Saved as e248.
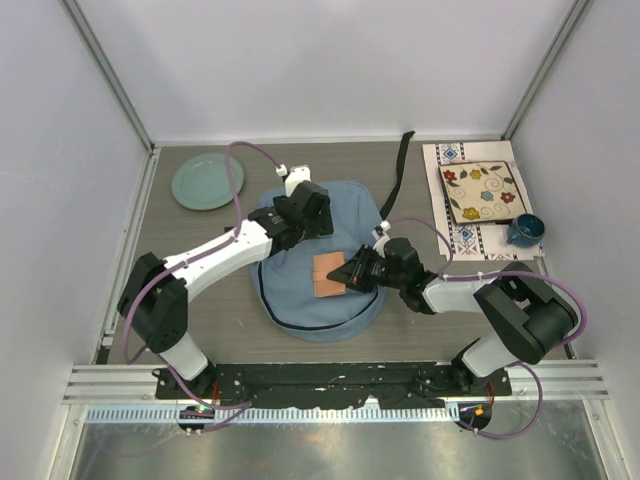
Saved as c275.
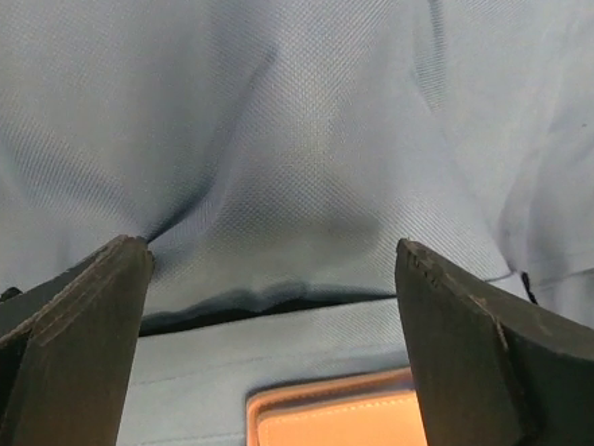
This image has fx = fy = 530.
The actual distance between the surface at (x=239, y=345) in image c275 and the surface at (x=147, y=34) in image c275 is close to 10.9 centimeters.
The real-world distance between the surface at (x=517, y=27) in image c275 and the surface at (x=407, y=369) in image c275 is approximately 13.1 centimeters.
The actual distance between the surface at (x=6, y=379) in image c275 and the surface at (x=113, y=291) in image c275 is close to 4.7 centimeters.
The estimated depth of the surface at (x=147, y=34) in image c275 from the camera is 16.3 centimeters.
